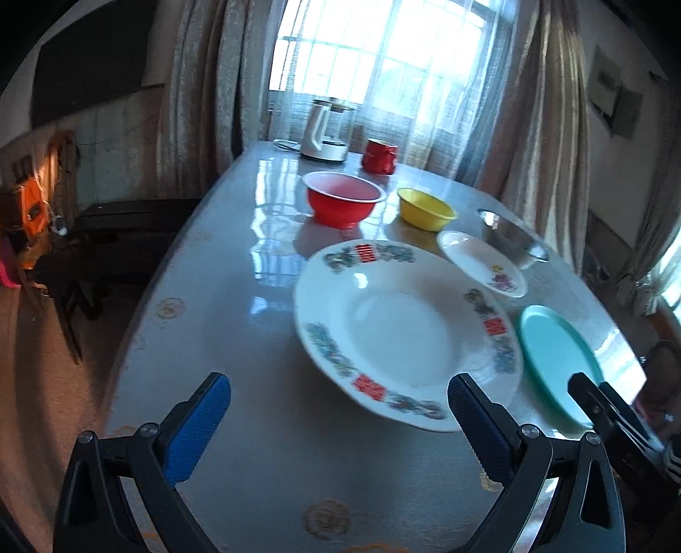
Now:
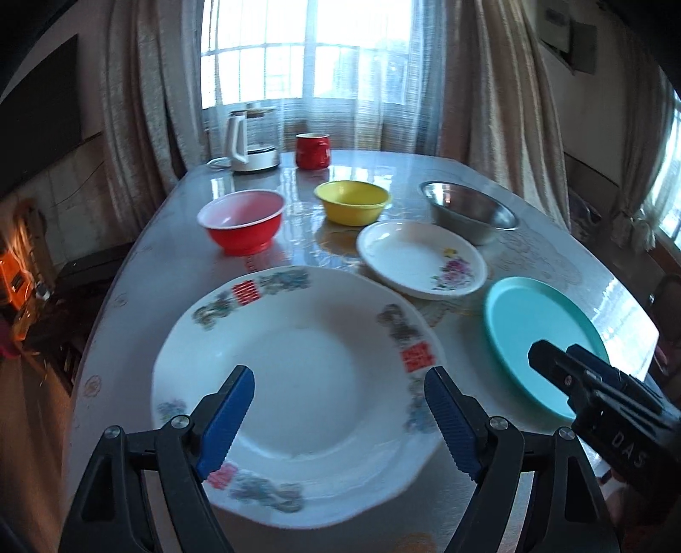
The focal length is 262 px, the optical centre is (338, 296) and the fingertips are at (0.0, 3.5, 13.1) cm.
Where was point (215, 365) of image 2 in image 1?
[341, 304]
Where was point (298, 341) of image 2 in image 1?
[403, 302]
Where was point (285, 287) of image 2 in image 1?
[395, 258]
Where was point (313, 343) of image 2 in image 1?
[415, 306]
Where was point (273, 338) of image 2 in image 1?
[384, 295]
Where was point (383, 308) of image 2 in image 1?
[468, 290]
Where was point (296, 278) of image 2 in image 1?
[404, 253]
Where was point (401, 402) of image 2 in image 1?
[486, 355]
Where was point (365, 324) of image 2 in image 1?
[454, 299]
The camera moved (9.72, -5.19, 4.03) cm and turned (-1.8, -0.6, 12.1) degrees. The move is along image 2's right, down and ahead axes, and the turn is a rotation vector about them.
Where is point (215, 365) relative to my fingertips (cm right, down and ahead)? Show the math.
In image 1: (341, 304)
Lens distortion: too large to triangulate
Estimated depth ≈ 17.5 cm
Right of the camera ≈ -9.2 cm
Down from the camera ≈ 5.2 cm
From the fingertips = (right, down, depth) - fingertips = (-9.2, 5.2, 17.5) - (0.0, 3.5, 13.1) = (-9.2, 1.7, 4.4) cm
Between the fingers? no
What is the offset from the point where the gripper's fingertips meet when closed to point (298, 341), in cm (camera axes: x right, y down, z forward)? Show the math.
In image 1: (403, 302)
Lens distortion: small
Corrected for the turn = (403, 302) rotated by (1.8, 0.6, -12.1) degrees = (405, 280)
Parallax in x = 405 - 298 = 107 px
Pixels from centre = 405 - 338 = 67 px
Depth = (focal length · move right - pixels from centre · move ahead) / parallax = (262 · 9.72 - 67 · 4.03) / 107 = (2546.64 - 270.01) / 107 = 2276.63 / 107 = 21.3 cm
Right of the camera = (x - centre x) · depth / focal length = (298 - 338) · 21.3 / 262 = -3.3 cm
Down from the camera = (y - centre y) · depth / focal length = (341 - 296) · 21.3 / 262 = 3.7 cm
From the fingertips = (right, down, depth) - fingertips = (-3.3, 3.7, 21.3) - (0.0, 3.5, 13.1) = (-3.3, 0.2, 8.2) cm
Between the fingers? no
